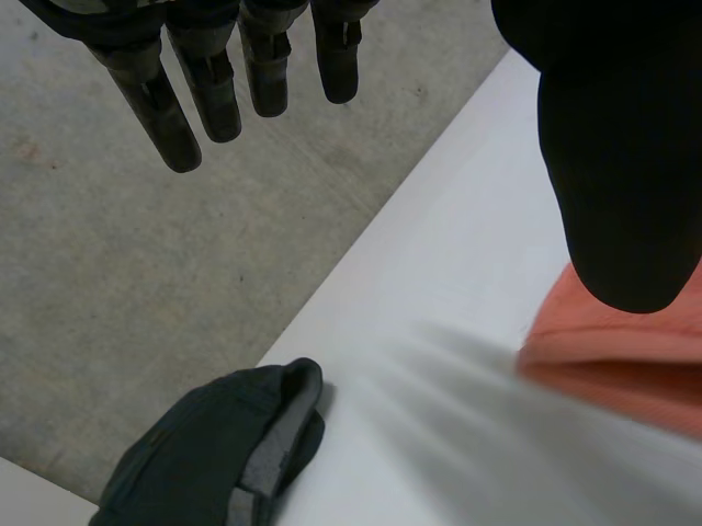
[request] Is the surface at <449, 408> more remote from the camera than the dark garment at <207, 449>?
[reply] No.
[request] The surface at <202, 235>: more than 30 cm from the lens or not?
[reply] Yes.
